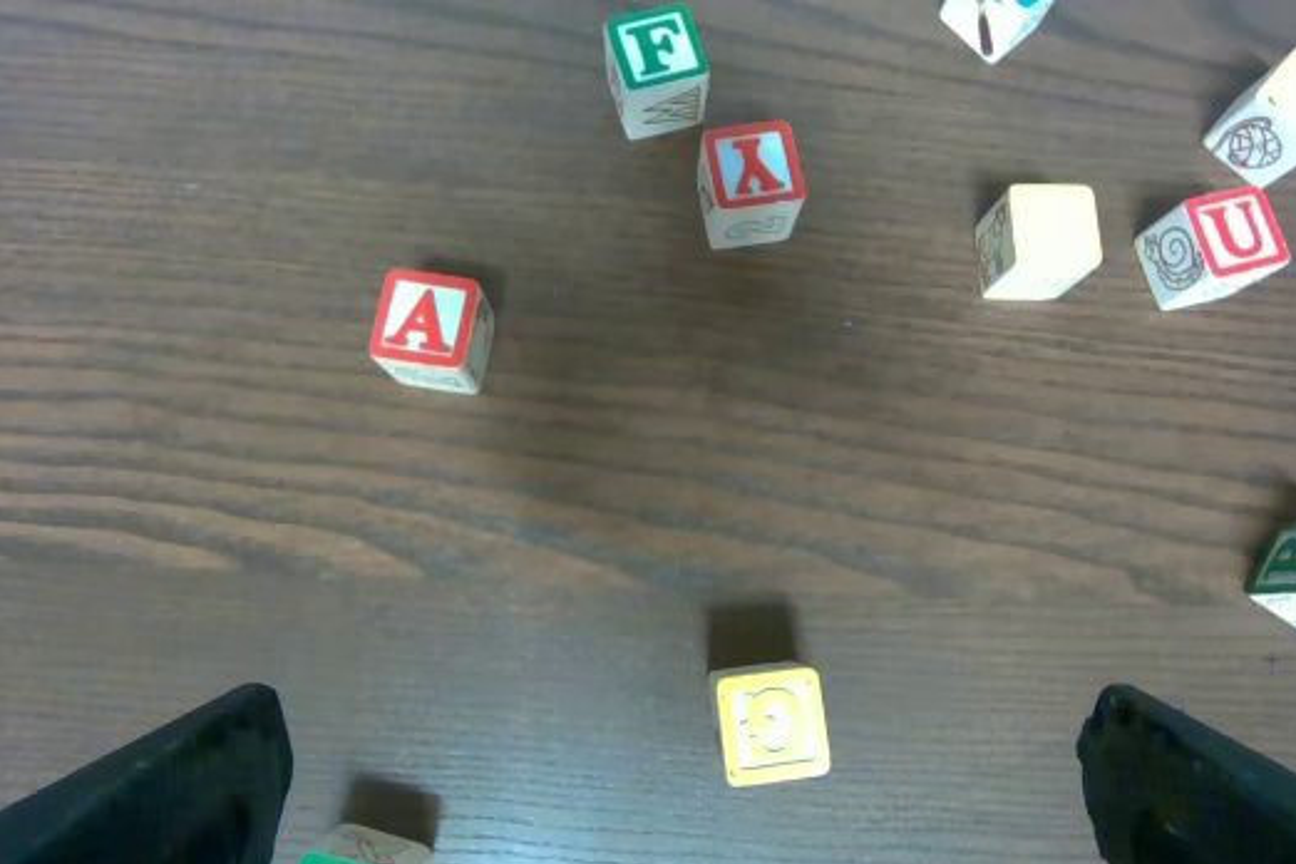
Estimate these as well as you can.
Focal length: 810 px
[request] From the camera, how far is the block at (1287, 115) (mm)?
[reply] ~281mm
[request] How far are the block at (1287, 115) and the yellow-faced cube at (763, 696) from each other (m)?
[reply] ~0.273m
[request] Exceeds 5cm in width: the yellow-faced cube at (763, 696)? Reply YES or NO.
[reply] NO
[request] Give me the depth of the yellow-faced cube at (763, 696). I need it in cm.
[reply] ~23.3cm
